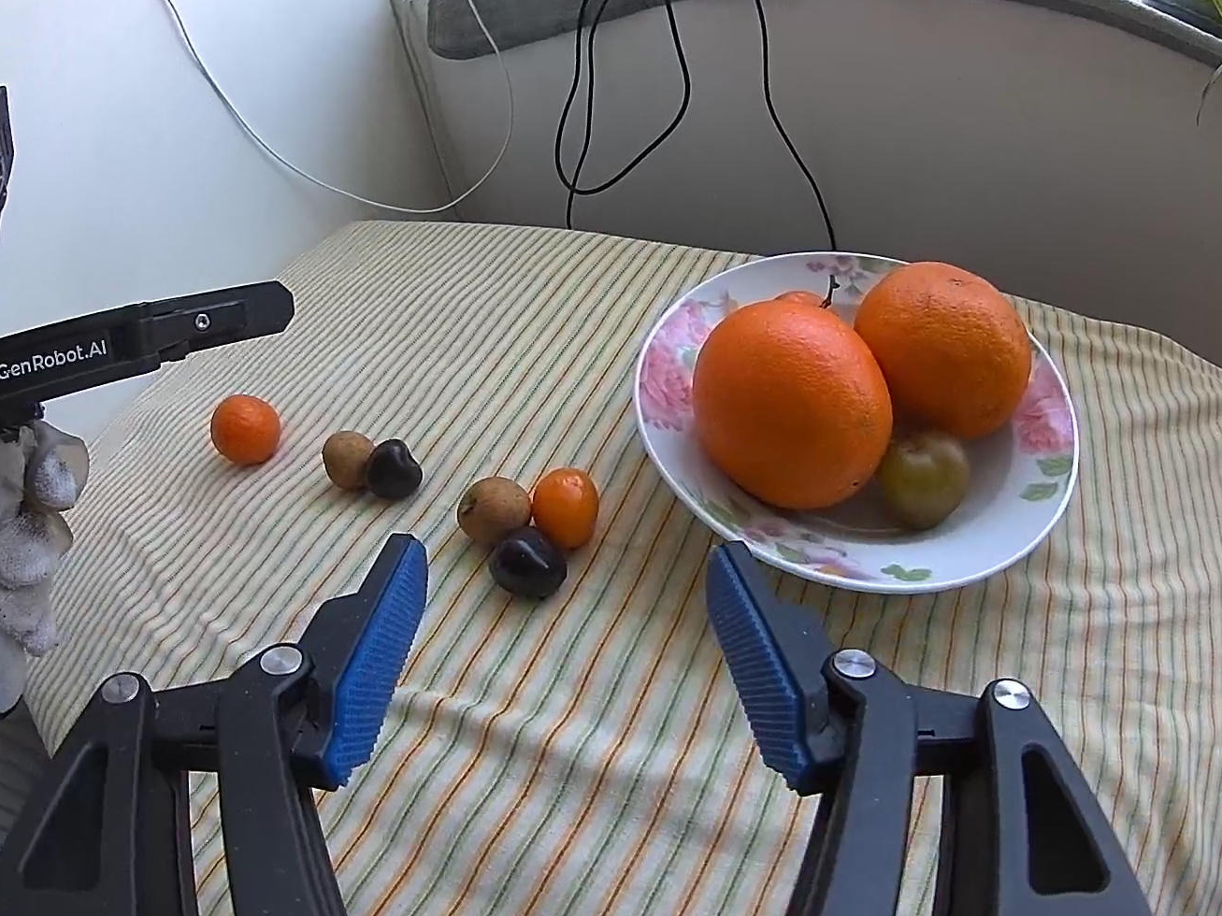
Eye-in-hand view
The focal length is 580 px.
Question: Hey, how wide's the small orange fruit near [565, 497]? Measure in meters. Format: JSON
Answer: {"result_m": 0.023}

